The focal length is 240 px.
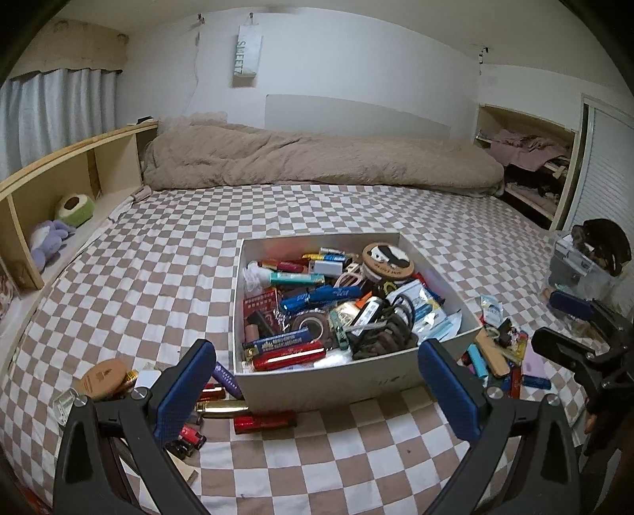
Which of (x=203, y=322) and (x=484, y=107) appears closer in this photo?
(x=203, y=322)

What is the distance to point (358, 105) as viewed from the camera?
108.0 centimetres

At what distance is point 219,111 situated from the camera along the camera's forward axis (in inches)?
38.26

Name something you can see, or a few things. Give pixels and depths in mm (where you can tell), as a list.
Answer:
- round wooden disc (103, 378)
- red tube (264, 422): 252 mm
- white box (328, 386): 240 mm
- round panda-printed lid (387, 258): 415 mm
- checkered bed (166, 285): 434 mm
- gold tube (220, 408): 256 mm

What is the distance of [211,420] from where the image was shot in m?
0.24

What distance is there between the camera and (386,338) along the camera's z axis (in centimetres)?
24.2

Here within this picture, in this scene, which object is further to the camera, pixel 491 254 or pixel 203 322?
pixel 491 254

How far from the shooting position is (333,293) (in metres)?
0.33

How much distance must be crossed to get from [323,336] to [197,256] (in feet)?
1.29

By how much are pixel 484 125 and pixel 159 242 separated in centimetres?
195.2

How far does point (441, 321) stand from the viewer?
0.29 meters

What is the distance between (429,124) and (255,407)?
1.61 metres

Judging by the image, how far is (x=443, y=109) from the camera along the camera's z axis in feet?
3.67

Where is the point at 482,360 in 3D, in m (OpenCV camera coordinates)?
(0.287, 0.151, 0.322)

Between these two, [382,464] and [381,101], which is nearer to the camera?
[382,464]

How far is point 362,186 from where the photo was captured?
39.44 inches

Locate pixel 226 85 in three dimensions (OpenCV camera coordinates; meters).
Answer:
(-0.441, -0.932, 0.900)

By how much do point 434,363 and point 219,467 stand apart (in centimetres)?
26.3
